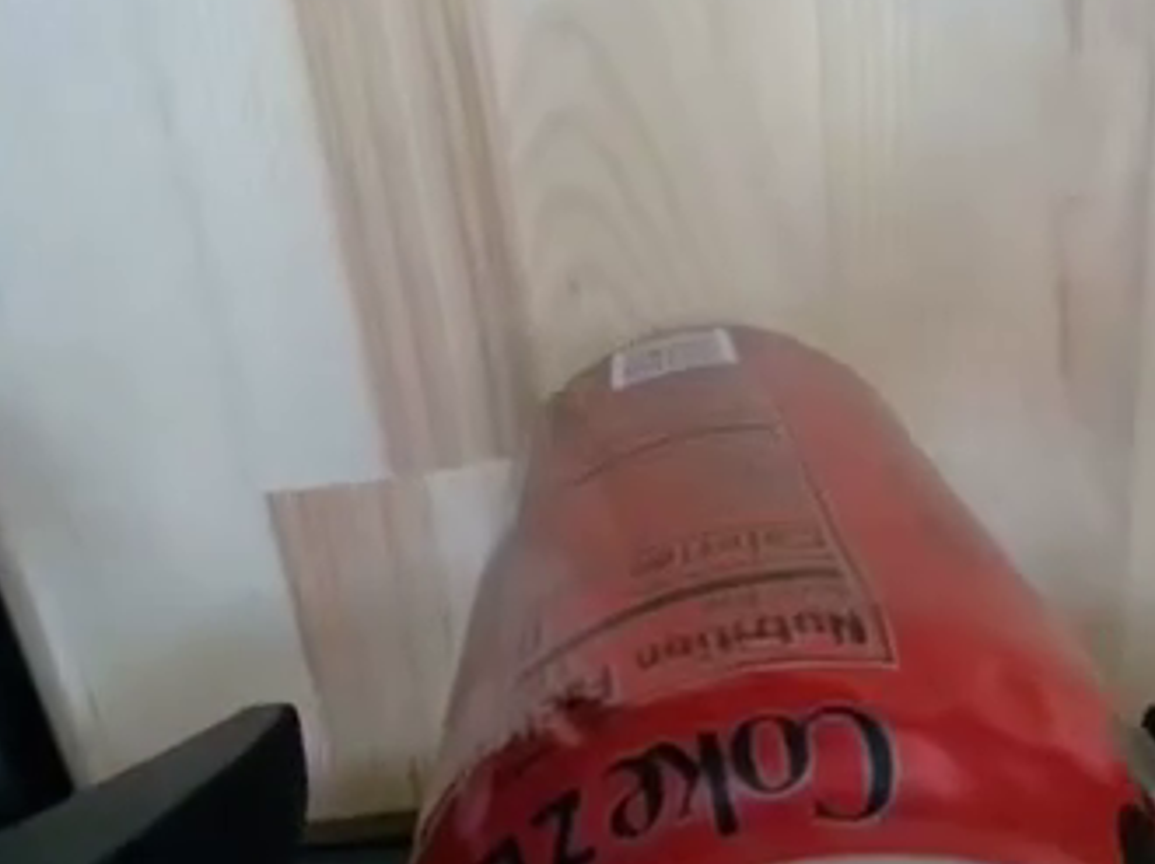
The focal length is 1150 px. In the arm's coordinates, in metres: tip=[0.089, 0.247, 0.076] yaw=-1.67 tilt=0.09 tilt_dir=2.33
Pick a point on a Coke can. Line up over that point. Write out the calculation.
Coke can: pixel (806, 858)
Spot straight below the gripper: (742, 770)
Error right in the picture ≈ 0.002 m
Error up in the picture ≈ 0.019 m (measured parallel to the ground, though from here the point appears below the landing spot)
Picture right, in the arm's axes = (cos(yaw), sin(yaw)) = (cos(-1.67), sin(-1.67)) = (-0.099, -0.995)
Picture up, in the arm's axes = (-sin(yaw), cos(yaw)) = (0.995, -0.099)
Move = error right · picture right + error up · picture up = 0.002 · (-0.099, -0.995) + 0.019 · (0.995, -0.099) = (0.019, -0.004) m
New position = tip + move = (0.089, 0.247) + (0.019, -0.004) = (0.108, 0.243) m
Length of the move = √(0.019² + (-0.004)²) = 0.019 m
Lined up before moving (within 0.02 m)? 0.019 < 0.02, so yes
